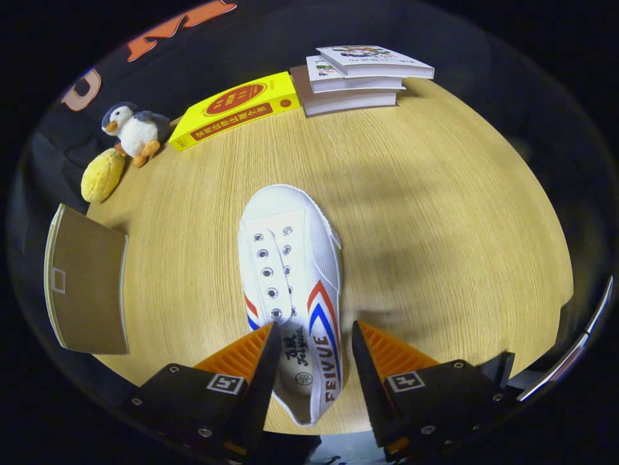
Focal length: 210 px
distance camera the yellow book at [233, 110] Approximately 300 mm
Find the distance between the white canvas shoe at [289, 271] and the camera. Approximately 158 mm
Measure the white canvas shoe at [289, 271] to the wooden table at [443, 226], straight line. Approximately 159 mm
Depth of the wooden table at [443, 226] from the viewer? Approximately 185 mm
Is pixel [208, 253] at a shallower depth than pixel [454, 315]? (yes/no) No
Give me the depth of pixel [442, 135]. Approximately 237 mm
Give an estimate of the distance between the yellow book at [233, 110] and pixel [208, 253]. Approximately 288 mm
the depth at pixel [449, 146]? Approximately 226 mm
